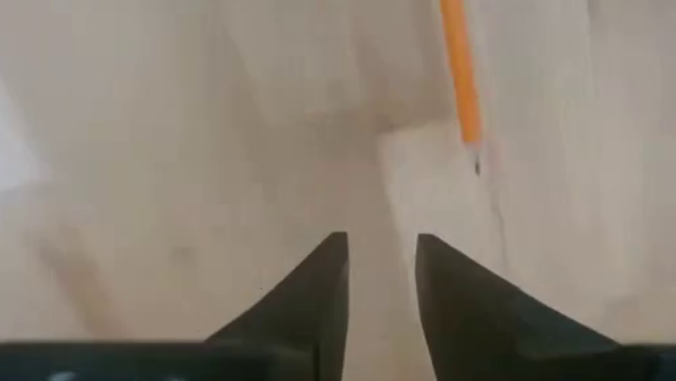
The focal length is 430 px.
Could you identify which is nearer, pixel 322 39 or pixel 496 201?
pixel 322 39

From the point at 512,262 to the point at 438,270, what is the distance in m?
0.125

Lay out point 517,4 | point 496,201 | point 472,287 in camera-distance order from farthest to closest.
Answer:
point 496,201
point 517,4
point 472,287

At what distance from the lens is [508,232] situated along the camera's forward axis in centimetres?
19.0

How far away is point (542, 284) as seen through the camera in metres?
0.199

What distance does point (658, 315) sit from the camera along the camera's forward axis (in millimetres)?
206

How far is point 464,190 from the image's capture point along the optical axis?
0.183 meters

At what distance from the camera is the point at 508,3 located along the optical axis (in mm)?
160

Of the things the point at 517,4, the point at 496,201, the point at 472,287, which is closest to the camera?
the point at 472,287

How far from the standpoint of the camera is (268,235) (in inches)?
7.32

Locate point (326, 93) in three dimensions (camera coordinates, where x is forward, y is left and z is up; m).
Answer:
(0.168, 0.004, 0.038)

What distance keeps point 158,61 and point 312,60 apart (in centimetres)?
5.8

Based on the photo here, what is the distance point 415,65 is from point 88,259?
160 millimetres

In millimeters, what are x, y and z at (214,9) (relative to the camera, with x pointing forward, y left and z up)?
(157, 45, 66)

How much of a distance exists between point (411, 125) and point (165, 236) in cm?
11.4

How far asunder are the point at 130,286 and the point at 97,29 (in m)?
0.107

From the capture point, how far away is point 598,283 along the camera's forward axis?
20.0cm

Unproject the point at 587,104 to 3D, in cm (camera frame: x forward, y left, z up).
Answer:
(17.3, -10.3, 3.5)

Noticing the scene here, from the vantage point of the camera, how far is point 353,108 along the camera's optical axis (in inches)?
6.70

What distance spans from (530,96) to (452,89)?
0.106ft

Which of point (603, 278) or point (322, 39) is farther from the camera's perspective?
point (603, 278)

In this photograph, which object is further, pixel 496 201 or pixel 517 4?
pixel 496 201

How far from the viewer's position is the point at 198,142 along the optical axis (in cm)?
17.2
